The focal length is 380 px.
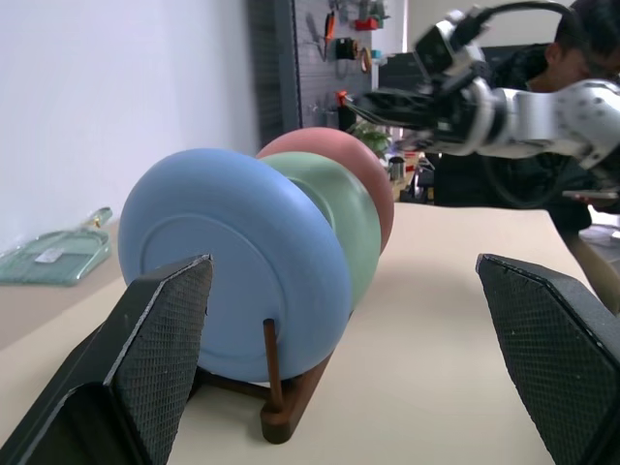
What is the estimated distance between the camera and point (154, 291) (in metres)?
0.071

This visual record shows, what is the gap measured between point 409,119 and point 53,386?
12.56 inches

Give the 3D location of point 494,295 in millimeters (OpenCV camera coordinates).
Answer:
(46, 15, 95)

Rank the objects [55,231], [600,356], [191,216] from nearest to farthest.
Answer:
1. [600,356]
2. [191,216]
3. [55,231]

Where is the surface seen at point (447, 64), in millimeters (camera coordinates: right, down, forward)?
(128, -161, 356)

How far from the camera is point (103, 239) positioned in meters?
0.612

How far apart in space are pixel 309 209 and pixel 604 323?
183mm

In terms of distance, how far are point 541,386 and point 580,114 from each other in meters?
0.336

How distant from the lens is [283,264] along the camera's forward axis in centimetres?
23.3

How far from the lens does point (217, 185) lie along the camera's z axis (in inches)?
9.02

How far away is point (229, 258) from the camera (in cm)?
24.4

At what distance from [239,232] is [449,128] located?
20.8 cm

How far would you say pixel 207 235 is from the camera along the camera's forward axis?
24.3 cm

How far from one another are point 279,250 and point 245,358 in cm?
10.2

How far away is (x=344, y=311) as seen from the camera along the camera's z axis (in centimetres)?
25.9

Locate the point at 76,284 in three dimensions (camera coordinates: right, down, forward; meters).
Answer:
(-0.320, 0.068, 0.517)

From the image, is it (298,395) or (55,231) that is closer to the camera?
(298,395)

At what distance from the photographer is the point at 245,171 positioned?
22.9cm

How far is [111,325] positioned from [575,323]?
8.0cm

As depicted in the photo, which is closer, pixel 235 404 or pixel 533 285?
pixel 533 285

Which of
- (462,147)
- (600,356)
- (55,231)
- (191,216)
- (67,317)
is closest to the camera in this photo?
(600,356)

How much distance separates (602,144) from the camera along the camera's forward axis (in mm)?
325

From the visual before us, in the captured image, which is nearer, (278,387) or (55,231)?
(278,387)
